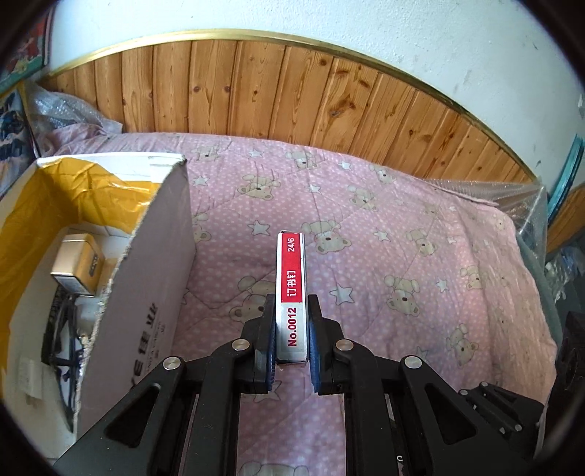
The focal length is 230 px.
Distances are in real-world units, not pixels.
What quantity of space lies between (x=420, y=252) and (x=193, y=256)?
0.324 m

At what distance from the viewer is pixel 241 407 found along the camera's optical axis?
0.488 ft

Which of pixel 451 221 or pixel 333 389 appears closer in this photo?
pixel 333 389

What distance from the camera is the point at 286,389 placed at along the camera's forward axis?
0.167m

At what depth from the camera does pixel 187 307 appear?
0.196 meters

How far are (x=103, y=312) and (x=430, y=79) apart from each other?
581 mm

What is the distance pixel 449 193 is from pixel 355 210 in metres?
0.376

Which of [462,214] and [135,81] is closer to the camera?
[135,81]

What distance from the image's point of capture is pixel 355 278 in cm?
26.0

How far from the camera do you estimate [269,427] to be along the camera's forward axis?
141 millimetres

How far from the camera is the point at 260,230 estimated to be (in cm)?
27.9

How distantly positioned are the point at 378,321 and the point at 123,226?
307mm

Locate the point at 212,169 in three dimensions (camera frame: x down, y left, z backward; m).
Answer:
(-0.119, 0.126, -0.341)

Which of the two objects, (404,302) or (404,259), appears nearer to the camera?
(404,302)

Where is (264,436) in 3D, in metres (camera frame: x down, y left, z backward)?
(0.160, 0.020, -0.135)

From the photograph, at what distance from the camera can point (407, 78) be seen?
0.320 metres

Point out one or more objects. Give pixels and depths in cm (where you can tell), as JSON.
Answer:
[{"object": "yellow plastic mailing bag", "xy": [44, 205]}, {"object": "pink quilt", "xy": [402, 238], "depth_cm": 32.8}, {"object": "small gold-coloured tin", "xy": [79, 264]}, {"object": "cardboard box", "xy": [146, 293], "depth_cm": 11.1}]

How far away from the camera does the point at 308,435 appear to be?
0.461ft
